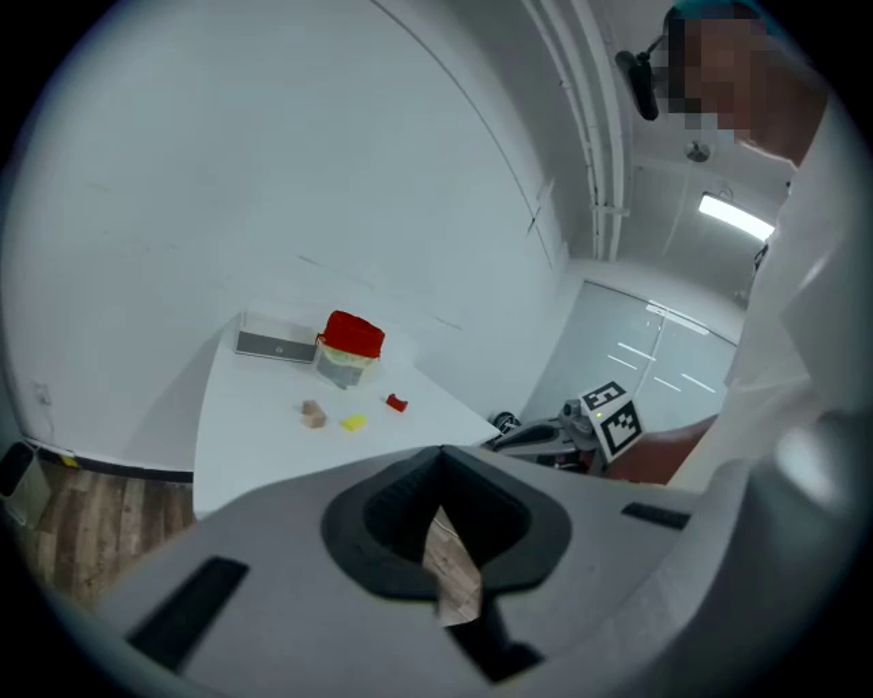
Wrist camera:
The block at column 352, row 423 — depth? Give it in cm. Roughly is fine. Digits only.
43

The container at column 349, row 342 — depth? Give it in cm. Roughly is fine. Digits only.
53

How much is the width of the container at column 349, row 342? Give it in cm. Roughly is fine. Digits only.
18

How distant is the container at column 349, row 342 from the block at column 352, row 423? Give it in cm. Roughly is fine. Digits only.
22

